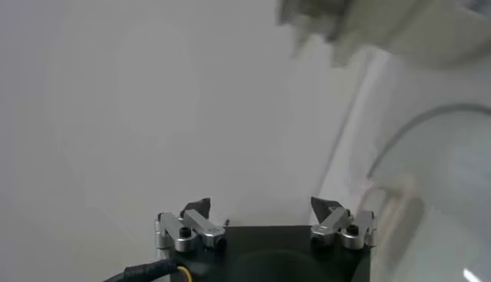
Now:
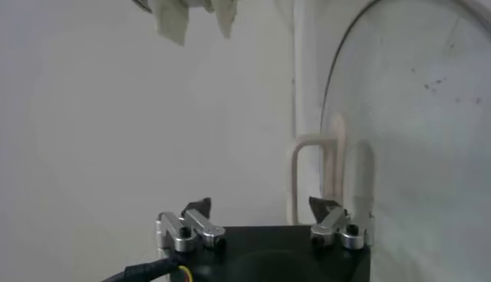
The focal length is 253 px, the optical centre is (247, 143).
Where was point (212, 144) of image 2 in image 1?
[259, 133]
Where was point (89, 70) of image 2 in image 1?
[176, 30]
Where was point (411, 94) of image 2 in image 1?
[480, 189]
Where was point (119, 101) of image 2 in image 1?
[192, 67]
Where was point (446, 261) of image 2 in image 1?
out of view
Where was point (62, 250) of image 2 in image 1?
[98, 174]
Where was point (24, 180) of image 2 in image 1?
[87, 105]
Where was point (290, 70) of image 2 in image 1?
[352, 94]
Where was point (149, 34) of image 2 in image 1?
[241, 18]
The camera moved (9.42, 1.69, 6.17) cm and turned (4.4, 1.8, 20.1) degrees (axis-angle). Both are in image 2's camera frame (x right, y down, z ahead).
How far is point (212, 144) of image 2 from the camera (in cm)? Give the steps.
Match in image 1: (259, 133)
Lens distortion: small
With the camera's turn undone = (259, 133) rotated by (-4.4, -1.8, -20.1) degrees = (250, 150)
Disparity in x = 250 − 212 = 38 px
Pixels from centre = 250 − 247 = 3 px
Depth = (focal length × move right − pixels from centre × move ahead) ÷ disparity = (253 × 9.42 − 3 × 6.17) ÷ 38 = (2383.26 − 18.51) ÷ 38 = 2364.75 ÷ 38 = 62.2 cm
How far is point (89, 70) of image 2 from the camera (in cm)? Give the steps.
Match in image 1: (176, 30)
Lens distortion: small
With the camera's turn undone = (176, 30) rotated by (-4.4, -1.8, -20.1) degrees = (139, 83)
Disparity in x = 139 − 89 = 50 px
Pixels from centre = 139 − 247 = -108 px
Depth = (focal length × move right − pixels from centre × move ahead) ÷ disparity = (253 × 9.42 − (-108) × 6.17) ÷ 50 = (2383.26 − (-666.36)) ÷ 50 = 3049.62 ÷ 50 = 61.0 cm
